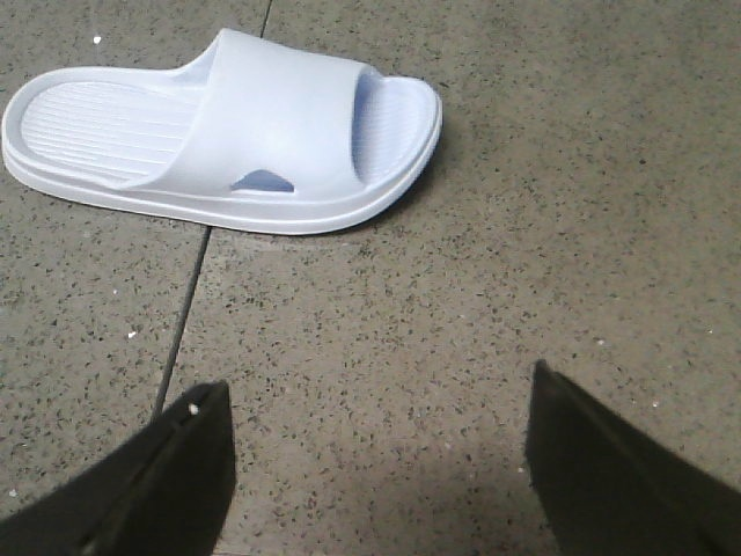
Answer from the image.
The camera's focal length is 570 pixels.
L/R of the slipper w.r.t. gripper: left
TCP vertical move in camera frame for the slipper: up
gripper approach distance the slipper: 7.2 in
